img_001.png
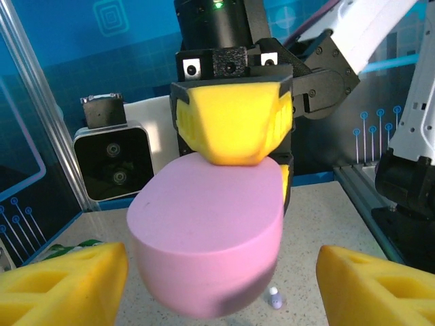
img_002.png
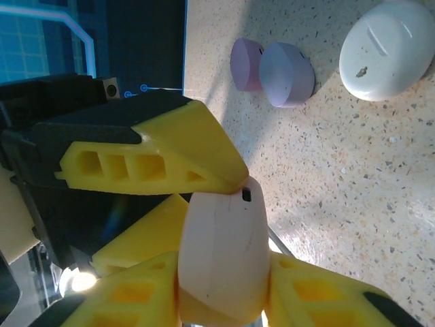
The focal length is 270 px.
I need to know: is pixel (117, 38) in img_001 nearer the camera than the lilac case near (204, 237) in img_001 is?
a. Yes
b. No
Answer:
b.
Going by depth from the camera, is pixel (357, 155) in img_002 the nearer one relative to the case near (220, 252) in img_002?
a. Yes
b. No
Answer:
b.
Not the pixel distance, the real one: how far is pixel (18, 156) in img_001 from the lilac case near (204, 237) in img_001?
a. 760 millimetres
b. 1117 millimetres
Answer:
a.
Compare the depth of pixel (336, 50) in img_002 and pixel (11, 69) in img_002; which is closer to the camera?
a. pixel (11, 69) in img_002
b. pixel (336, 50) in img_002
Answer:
b.
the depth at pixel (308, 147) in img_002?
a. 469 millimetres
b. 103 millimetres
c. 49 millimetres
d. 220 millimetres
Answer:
d.
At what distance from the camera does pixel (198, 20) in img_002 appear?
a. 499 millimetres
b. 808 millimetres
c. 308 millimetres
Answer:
a.
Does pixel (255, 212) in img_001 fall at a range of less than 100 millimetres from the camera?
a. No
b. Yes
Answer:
b.
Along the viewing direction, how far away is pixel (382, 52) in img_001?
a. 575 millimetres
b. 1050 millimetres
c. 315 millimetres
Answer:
a.
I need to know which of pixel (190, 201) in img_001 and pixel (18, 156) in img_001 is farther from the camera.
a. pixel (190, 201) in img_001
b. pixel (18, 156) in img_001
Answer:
b.
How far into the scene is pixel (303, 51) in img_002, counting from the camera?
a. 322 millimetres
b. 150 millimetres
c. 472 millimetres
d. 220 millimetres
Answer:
d.
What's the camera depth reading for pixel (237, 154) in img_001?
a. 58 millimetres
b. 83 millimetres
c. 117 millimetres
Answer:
b.
